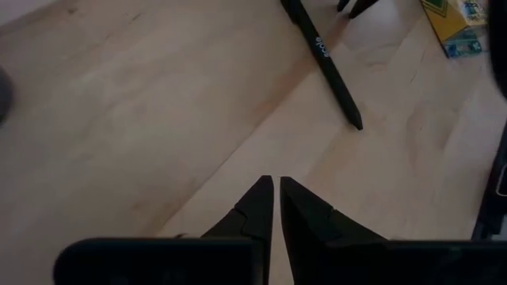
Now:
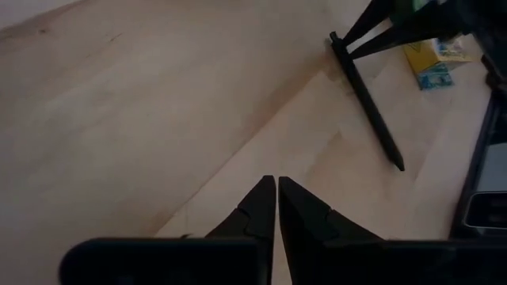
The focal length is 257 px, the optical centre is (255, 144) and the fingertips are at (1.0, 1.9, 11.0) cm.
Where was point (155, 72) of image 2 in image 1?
[174, 49]
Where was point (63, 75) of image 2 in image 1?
[92, 53]
